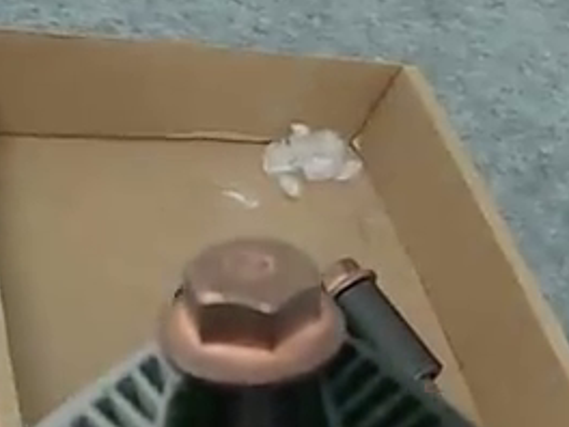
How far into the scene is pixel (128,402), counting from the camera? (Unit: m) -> About 0.105 m from the camera.
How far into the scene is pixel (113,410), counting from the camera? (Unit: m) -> About 0.105 m from the camera.
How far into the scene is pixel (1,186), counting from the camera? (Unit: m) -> About 0.279 m from the camera.
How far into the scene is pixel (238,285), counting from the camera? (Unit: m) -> About 0.109 m from the camera.
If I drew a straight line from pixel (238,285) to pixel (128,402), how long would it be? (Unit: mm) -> The distance is about 17 mm.
